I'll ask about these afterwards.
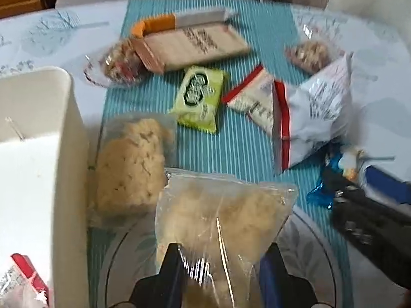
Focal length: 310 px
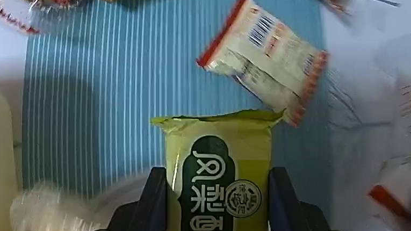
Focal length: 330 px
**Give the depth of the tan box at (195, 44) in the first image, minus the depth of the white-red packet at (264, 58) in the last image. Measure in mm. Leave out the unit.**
84

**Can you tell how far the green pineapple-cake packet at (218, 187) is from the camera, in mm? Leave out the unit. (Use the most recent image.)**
113

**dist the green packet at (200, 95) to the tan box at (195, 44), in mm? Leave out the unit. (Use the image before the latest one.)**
66

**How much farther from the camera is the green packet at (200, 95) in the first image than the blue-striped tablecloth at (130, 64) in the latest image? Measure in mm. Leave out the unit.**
75

